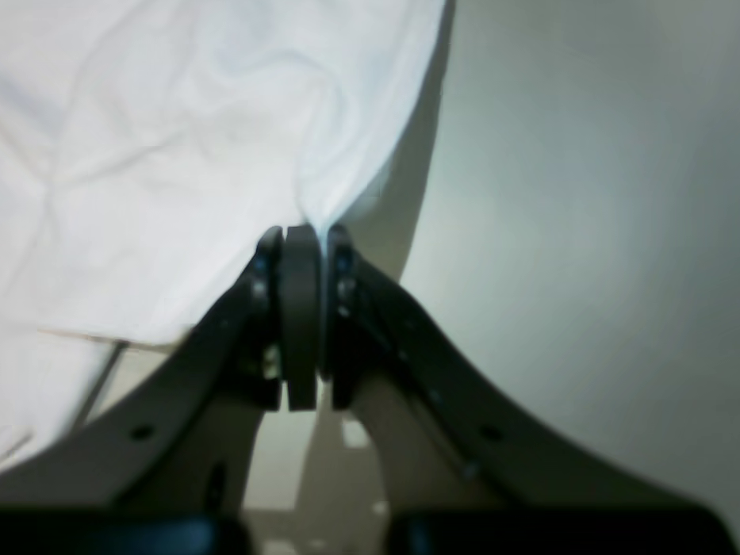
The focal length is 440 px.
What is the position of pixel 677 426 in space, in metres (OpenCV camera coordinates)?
(0.135, 0.066, 0.200)

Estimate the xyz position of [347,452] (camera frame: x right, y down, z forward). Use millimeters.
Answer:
(-11, 82, 202)

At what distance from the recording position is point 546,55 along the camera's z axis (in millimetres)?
223

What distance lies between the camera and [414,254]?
0.698 feet

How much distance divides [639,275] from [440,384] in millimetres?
181

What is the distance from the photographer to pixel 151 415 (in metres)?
0.060

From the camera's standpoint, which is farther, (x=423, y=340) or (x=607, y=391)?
(x=607, y=391)

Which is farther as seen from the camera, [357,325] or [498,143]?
[498,143]

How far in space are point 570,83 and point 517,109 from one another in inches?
1.14

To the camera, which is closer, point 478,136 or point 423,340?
point 423,340

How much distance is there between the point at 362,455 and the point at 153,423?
159 millimetres

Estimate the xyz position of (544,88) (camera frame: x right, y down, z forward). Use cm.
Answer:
(8.6, -9.4, 22.1)

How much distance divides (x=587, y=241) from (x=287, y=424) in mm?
166

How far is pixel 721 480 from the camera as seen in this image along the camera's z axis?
0.645 ft

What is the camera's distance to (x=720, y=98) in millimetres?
219

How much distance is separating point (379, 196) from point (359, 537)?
160 millimetres

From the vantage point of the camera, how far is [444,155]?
218mm

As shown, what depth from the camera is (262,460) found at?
20.3 cm

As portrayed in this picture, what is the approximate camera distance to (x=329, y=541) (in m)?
0.197

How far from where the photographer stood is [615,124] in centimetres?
21.8

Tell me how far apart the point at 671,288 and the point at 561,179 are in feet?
0.229
